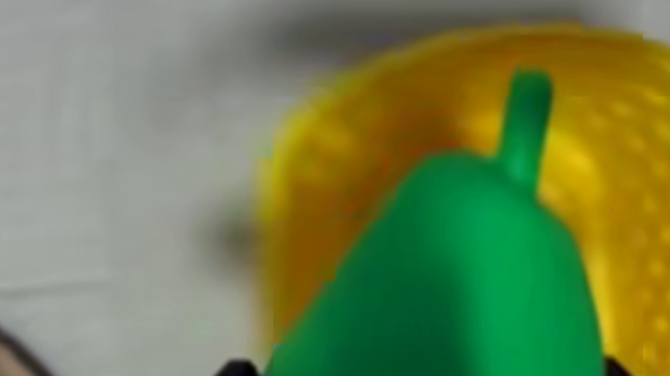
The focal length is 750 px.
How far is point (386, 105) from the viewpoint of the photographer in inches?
10.09

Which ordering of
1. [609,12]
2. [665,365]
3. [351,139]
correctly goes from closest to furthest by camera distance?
[351,139]
[665,365]
[609,12]

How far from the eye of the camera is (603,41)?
0.244 meters

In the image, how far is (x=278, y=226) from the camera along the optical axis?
25.0cm

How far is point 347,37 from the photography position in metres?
0.358

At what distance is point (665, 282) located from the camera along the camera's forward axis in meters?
0.296

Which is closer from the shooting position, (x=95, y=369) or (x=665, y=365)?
(x=665, y=365)

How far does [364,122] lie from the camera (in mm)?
257

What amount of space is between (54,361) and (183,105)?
0.146m

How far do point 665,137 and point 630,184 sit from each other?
3.8 centimetres

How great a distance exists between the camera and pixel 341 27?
359 millimetres

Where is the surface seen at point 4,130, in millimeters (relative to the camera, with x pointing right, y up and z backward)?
(-175, 31, -367)

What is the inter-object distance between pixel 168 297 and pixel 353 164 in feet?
0.465

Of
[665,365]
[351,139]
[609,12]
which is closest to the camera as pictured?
[351,139]

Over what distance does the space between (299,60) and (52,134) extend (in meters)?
0.132

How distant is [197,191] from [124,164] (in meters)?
0.041

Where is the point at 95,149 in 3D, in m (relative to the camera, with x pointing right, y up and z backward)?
(-0.121, 0.020, -0.363)

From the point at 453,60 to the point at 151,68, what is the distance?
0.574ft

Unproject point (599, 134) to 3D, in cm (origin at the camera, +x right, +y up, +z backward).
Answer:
(11.0, 2.3, -29.9)

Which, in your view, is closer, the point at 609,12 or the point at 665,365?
the point at 665,365

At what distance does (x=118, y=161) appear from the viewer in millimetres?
362

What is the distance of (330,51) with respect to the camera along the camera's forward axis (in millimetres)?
358

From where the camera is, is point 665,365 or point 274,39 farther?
point 274,39
